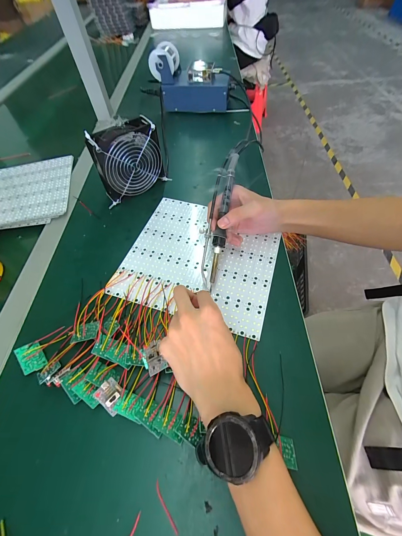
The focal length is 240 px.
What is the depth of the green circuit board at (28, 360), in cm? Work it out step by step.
Edge pixels: (25, 344), (37, 371)
Actual size ≈ 3.7 cm
Size in the image = sqrt((37 - 25)^2 + (371 - 344)^2) = 30 px
Depth = focal length * actual size / size in the image = 240 * 3.7 / 30 = 29.6 cm
